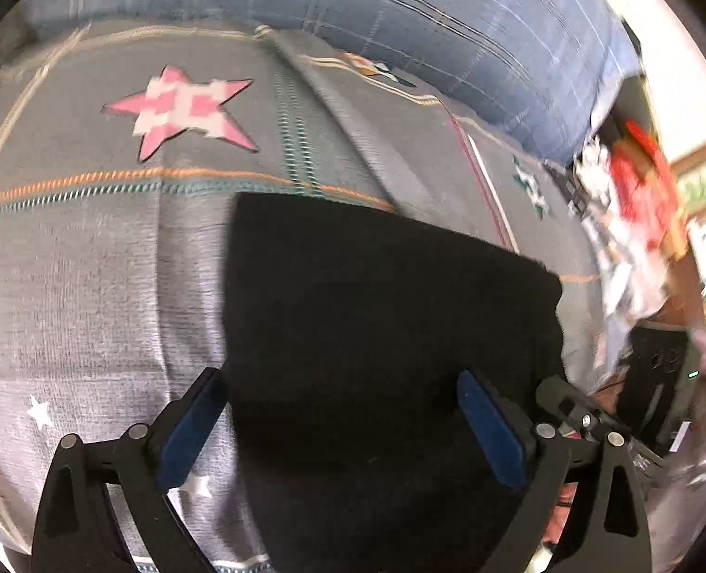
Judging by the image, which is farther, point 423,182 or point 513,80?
point 513,80

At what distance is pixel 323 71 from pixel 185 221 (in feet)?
0.630

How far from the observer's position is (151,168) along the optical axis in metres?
0.119

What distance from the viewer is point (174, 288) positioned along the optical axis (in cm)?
11.2

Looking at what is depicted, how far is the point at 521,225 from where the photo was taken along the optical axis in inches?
10.65

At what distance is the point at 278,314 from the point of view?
0.388 ft

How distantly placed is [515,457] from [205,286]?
0.447 ft

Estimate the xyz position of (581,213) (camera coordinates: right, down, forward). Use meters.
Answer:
(0.456, -0.145, 0.428)

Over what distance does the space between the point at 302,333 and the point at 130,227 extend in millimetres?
100

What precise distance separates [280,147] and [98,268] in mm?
124

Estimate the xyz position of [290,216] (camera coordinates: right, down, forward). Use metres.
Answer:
(-0.030, -0.034, 0.136)

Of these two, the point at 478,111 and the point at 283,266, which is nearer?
the point at 283,266

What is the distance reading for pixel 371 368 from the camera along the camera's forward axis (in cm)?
11.8

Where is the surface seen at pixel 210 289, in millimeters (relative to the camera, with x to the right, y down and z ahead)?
(-64, 1, 120)

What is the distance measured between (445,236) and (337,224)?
0.060 m

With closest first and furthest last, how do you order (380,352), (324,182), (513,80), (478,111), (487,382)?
(487,382) → (380,352) → (324,182) → (513,80) → (478,111)

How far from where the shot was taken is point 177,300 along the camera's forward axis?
0.111m

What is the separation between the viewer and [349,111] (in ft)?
0.639

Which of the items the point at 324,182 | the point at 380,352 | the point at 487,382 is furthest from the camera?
the point at 324,182

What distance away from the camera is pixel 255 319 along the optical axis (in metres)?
0.116

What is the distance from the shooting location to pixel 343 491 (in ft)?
0.327

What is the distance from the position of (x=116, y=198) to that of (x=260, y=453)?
0.465 feet

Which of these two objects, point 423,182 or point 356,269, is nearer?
point 356,269
